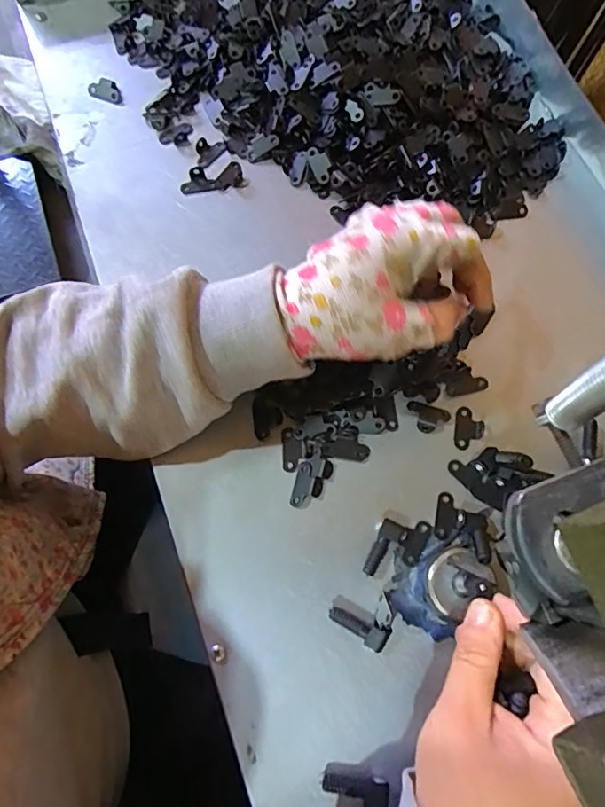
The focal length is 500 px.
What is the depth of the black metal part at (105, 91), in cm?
42.6
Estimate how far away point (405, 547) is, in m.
0.305
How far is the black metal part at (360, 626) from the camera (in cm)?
29.6
